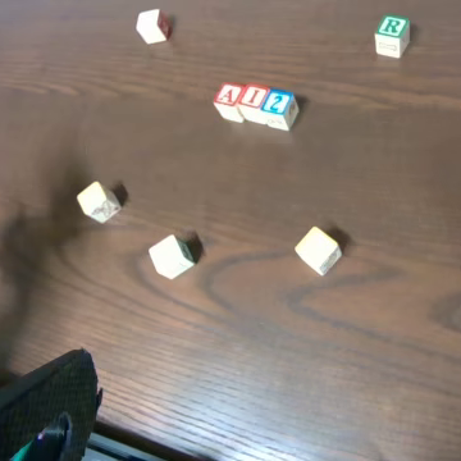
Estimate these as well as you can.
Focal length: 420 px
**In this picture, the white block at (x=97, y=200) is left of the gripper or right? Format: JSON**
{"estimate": "left"}

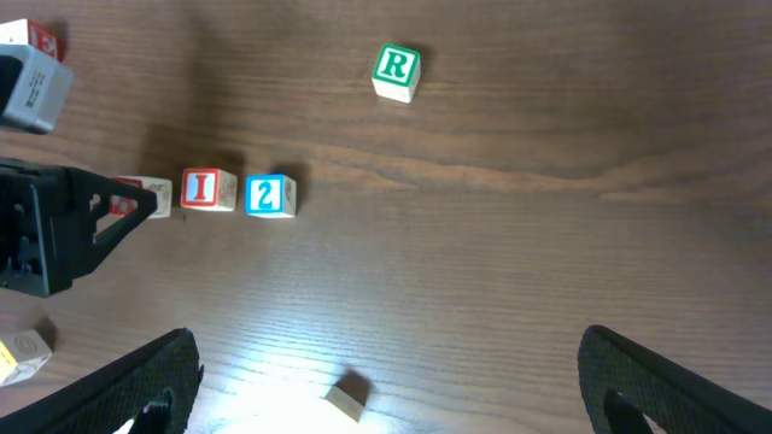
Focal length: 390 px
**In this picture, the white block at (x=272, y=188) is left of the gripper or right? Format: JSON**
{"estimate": "left"}

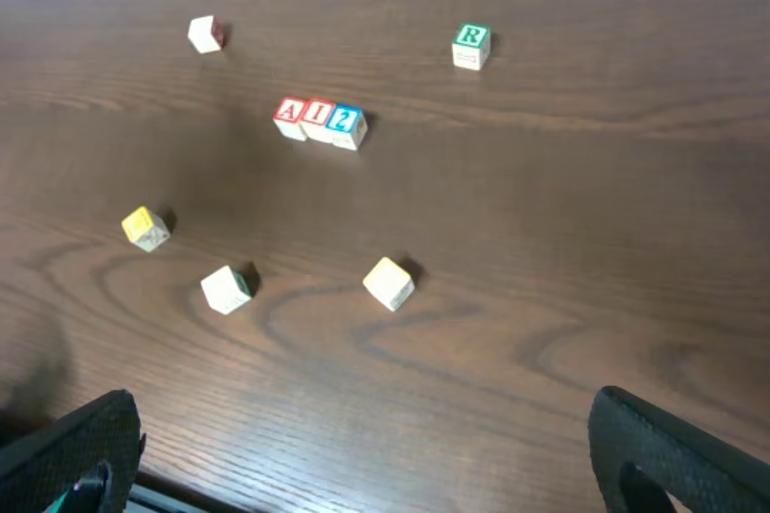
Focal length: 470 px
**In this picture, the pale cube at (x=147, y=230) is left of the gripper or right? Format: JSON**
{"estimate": "left"}

